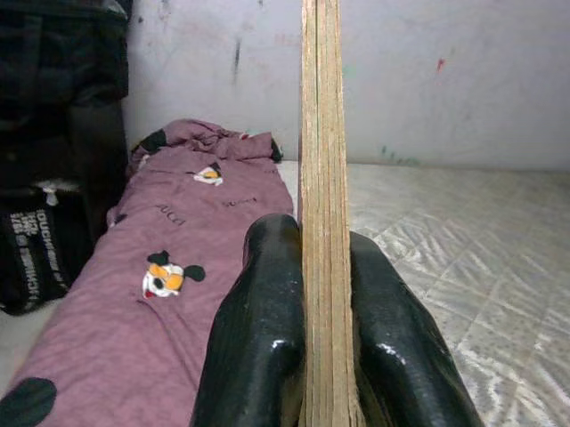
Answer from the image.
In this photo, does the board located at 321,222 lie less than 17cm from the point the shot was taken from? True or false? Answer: true
